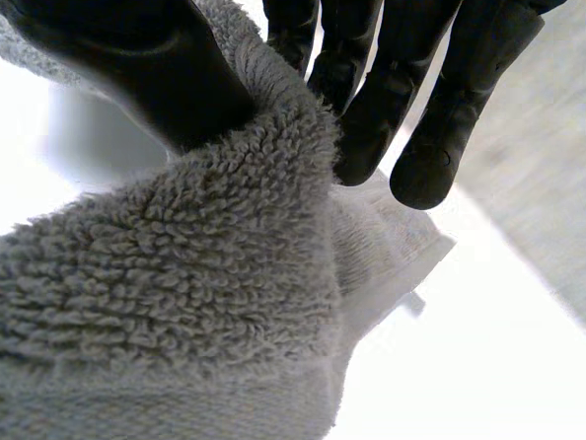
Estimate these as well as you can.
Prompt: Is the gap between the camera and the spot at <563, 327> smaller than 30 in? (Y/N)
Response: Y

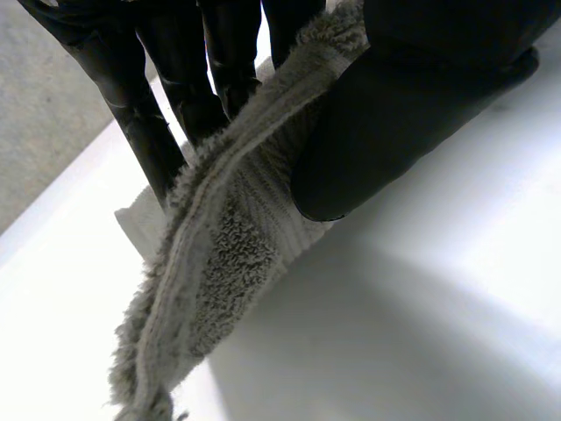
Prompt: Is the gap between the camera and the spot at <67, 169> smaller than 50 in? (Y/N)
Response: Y

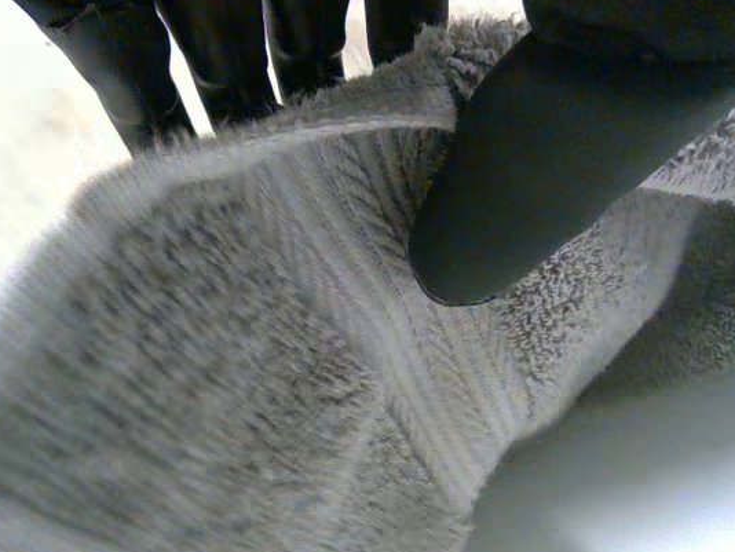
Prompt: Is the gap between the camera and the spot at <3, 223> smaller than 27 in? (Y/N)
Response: Y

